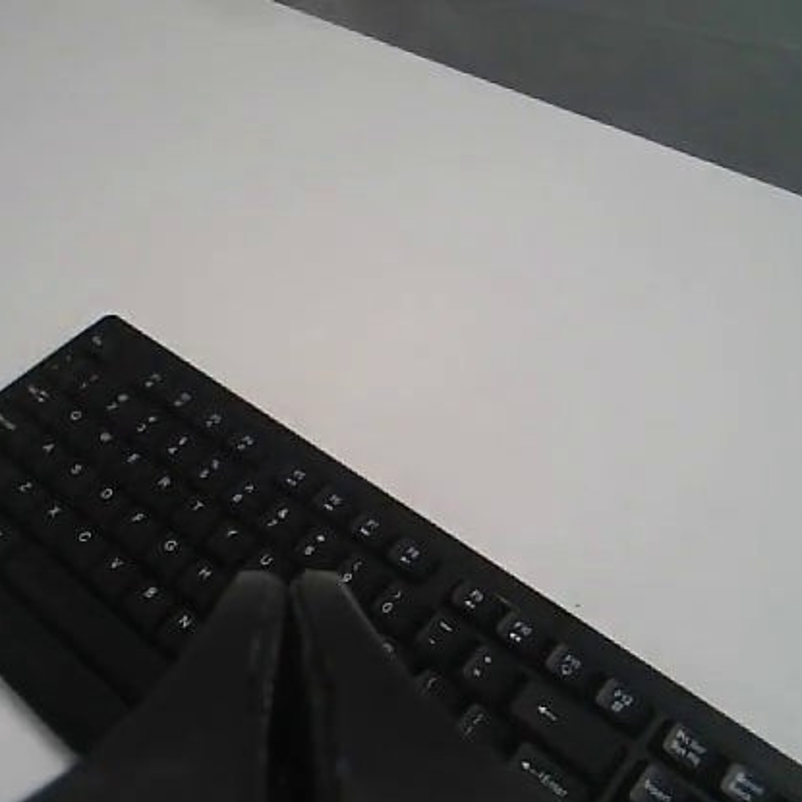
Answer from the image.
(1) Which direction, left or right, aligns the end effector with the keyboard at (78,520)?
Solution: left
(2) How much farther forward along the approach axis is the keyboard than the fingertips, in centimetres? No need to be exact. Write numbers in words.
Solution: twenty-four centimetres
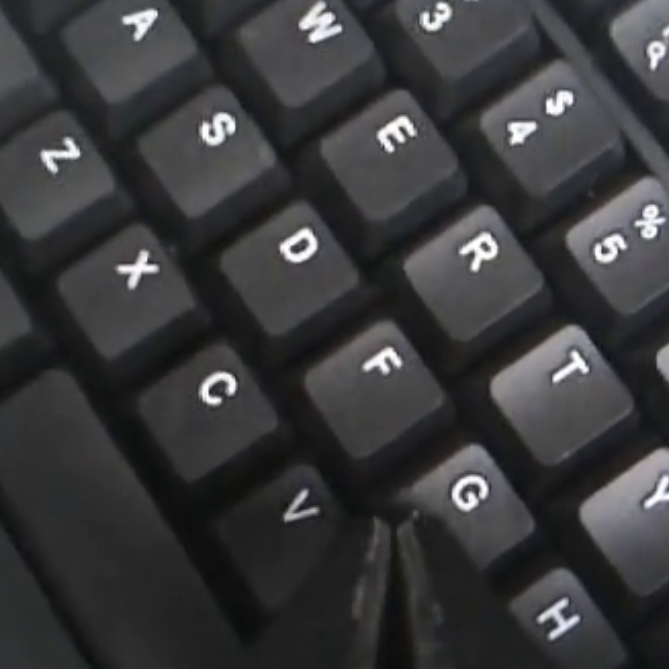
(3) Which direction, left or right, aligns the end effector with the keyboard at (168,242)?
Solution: left
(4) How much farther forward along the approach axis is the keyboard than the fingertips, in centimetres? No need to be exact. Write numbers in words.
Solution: three centimetres
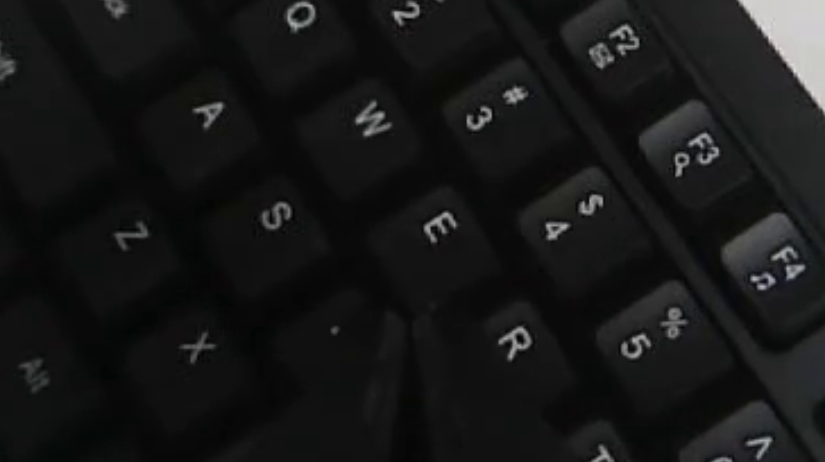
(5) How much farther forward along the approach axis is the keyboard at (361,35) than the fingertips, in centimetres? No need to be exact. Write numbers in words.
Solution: six centimetres
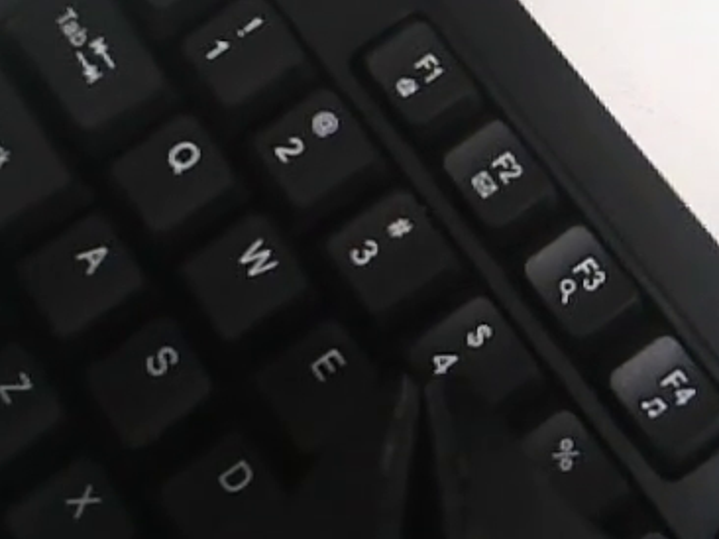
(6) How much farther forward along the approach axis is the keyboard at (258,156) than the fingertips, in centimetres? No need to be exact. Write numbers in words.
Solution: four centimetres
